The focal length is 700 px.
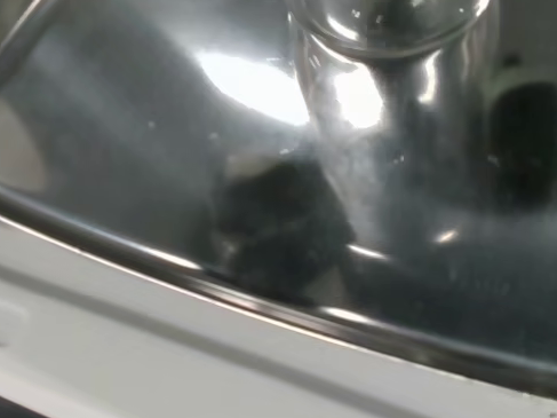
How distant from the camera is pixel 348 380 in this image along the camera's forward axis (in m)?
0.13

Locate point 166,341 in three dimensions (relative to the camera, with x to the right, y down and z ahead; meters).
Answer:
(-0.022, 0.026, 0.136)

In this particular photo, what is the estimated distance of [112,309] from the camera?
0.14 m

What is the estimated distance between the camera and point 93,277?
0.15 metres

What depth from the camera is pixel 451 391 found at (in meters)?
0.12

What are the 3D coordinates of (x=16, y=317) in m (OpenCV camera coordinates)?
(-0.054, 0.022, 0.146)

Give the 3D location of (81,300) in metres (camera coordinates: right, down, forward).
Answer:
(-0.040, 0.019, 0.145)

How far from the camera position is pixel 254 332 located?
0.13 meters

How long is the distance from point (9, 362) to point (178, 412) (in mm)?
38

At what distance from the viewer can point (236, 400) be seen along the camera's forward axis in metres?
0.13

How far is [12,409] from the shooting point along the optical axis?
0.450ft

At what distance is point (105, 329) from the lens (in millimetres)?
141

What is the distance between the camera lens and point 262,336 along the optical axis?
13.2cm

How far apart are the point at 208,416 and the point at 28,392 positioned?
1.46 inches

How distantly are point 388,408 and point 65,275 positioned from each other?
0.237ft
